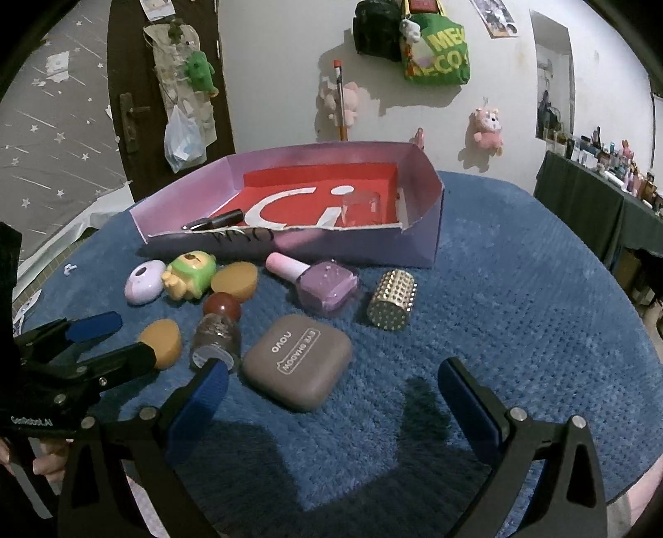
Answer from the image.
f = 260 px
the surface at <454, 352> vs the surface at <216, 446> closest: The surface at <216, 446>.
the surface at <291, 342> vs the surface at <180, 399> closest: The surface at <180, 399>.
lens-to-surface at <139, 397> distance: 118 millimeters.
